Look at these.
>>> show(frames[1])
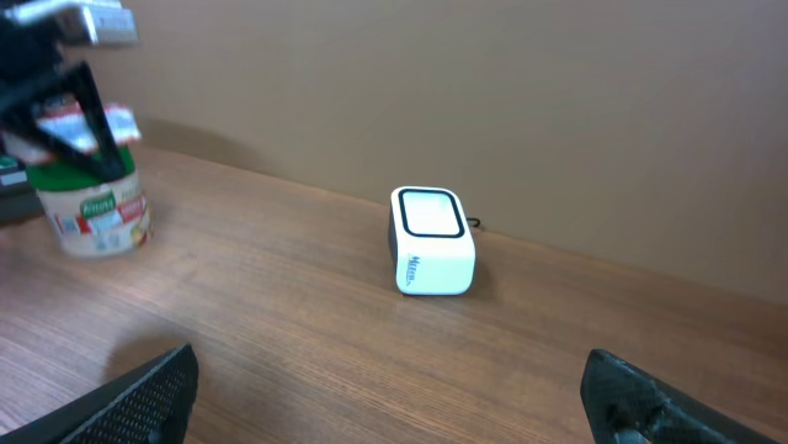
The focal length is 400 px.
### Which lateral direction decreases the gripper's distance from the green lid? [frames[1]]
Left

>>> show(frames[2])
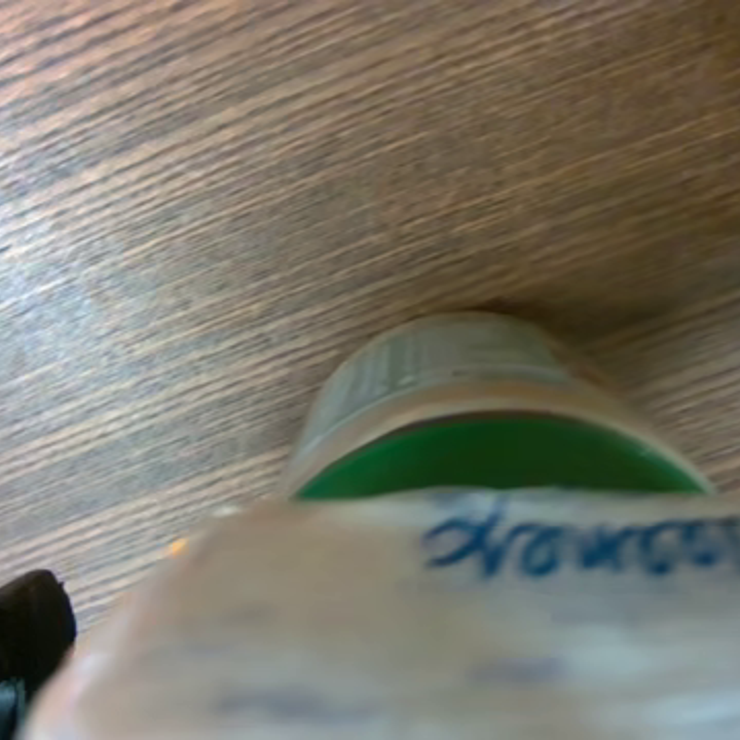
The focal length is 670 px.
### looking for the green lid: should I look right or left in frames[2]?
Right

